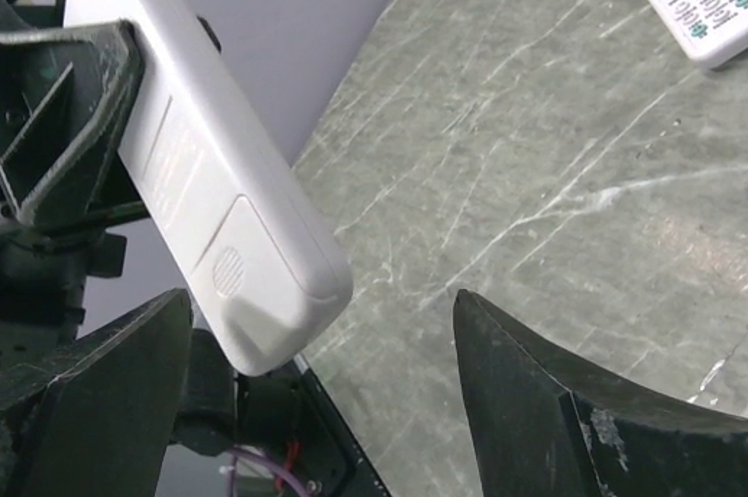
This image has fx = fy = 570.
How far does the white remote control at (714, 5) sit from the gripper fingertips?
33.0 centimeters
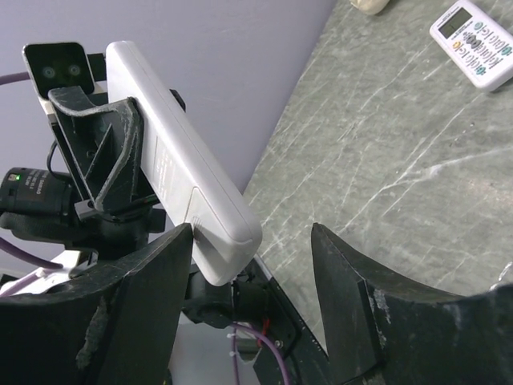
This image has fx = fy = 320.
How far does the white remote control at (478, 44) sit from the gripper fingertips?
34.7 centimeters
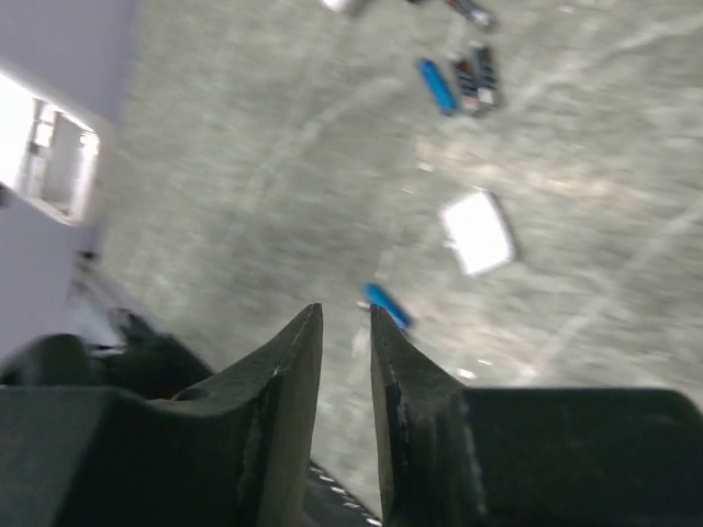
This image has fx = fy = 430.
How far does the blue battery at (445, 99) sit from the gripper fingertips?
19.4 centimeters
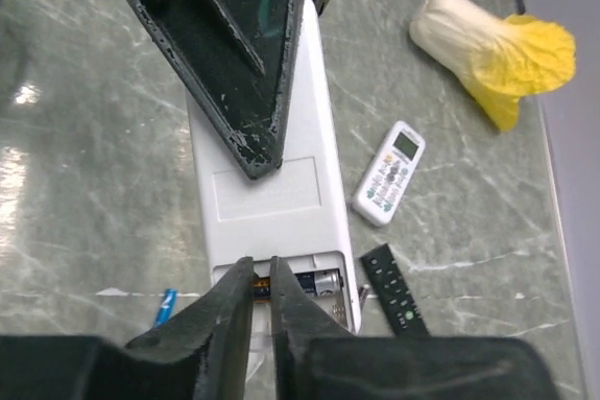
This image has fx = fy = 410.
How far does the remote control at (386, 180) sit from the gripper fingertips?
34.4 centimeters
